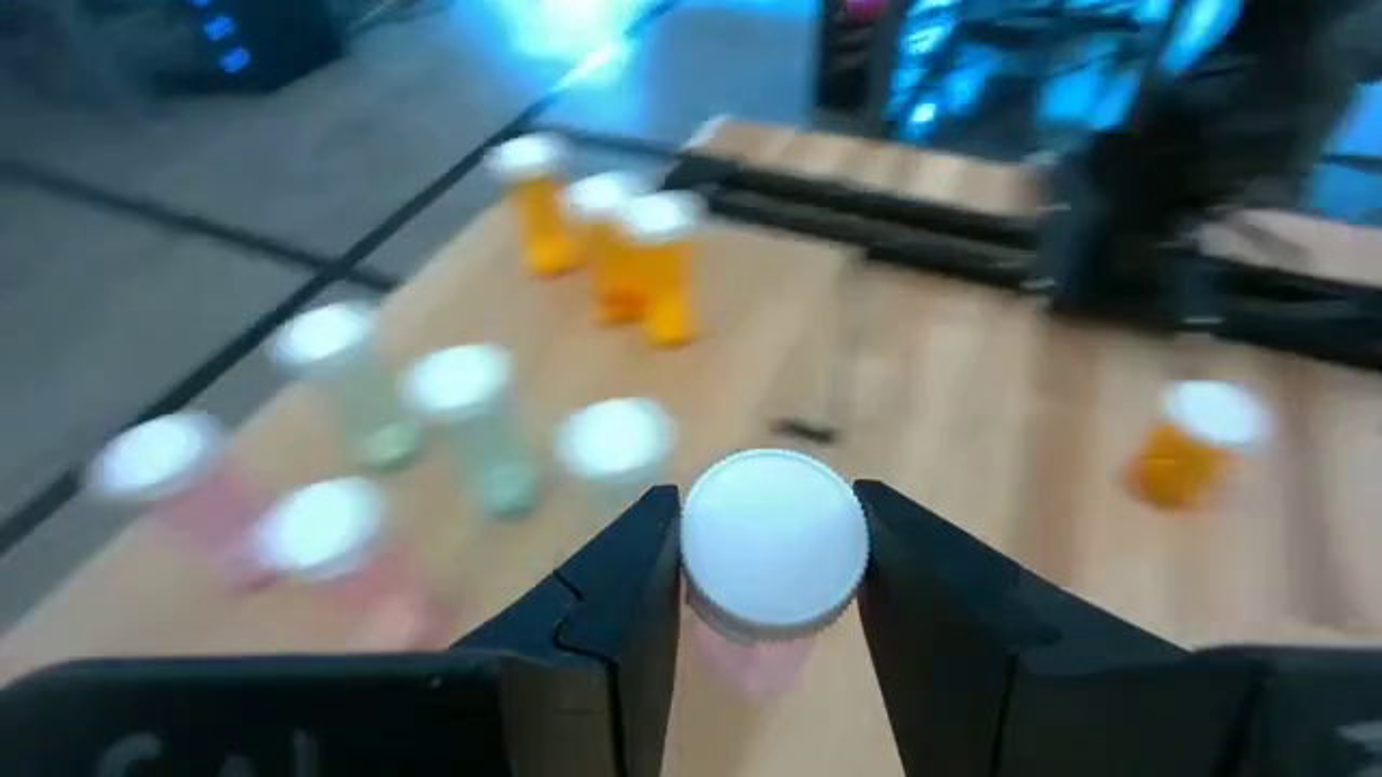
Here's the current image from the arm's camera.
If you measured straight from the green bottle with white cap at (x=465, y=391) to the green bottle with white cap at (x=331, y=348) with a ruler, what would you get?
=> 51 mm
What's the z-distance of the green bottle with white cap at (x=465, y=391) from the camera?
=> 203 mm
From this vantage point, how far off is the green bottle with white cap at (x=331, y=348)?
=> 218 mm
